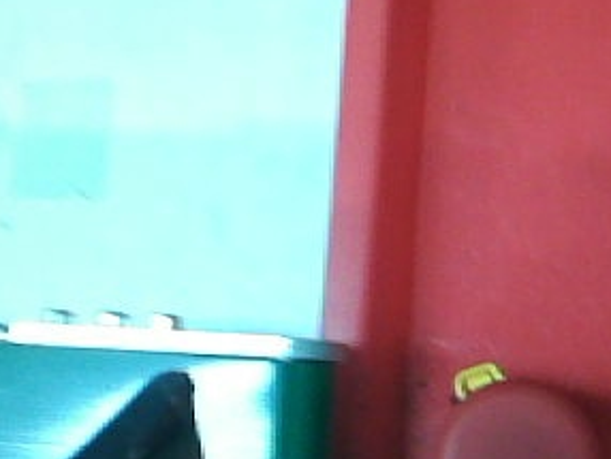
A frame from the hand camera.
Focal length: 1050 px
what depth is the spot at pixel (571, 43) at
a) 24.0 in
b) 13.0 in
b) 13.0 in
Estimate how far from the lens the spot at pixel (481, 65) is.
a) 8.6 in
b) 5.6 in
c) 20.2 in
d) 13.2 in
d) 13.2 in
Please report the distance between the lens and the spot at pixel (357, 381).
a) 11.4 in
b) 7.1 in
a) 11.4 in
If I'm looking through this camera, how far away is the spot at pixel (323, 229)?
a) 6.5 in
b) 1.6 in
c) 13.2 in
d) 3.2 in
c) 13.2 in
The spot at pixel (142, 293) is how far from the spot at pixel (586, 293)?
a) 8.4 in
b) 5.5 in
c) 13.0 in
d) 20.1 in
b) 5.5 in
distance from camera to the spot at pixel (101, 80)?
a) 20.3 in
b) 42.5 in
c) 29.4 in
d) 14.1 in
d) 14.1 in
